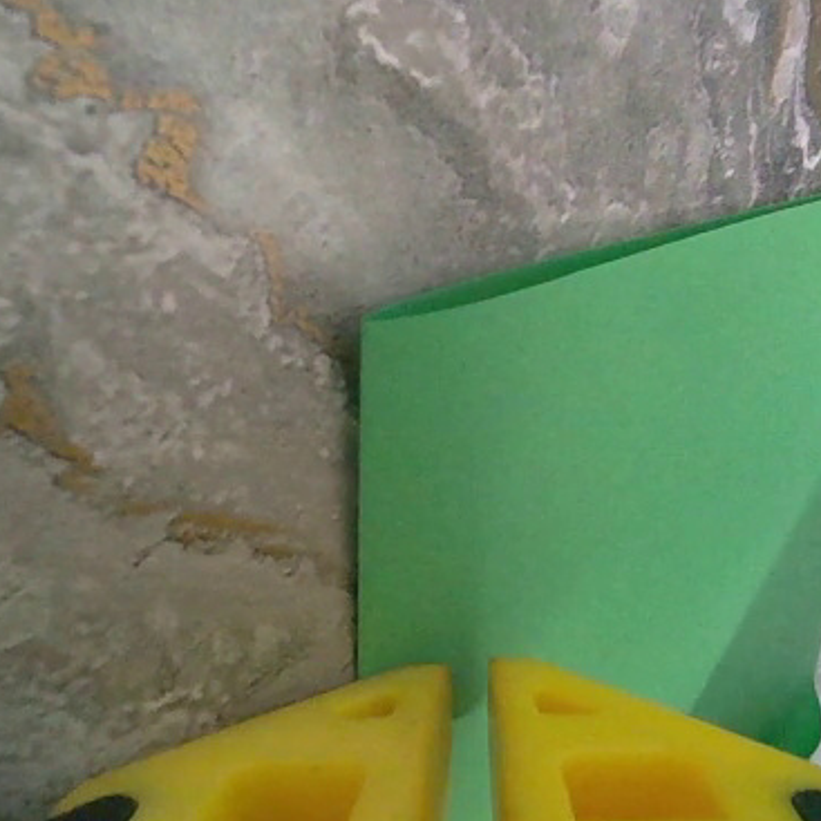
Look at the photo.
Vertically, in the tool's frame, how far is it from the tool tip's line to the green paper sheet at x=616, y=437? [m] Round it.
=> up 0.02 m
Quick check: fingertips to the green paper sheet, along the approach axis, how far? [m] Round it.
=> around 0.02 m
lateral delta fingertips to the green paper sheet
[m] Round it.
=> right 0.02 m
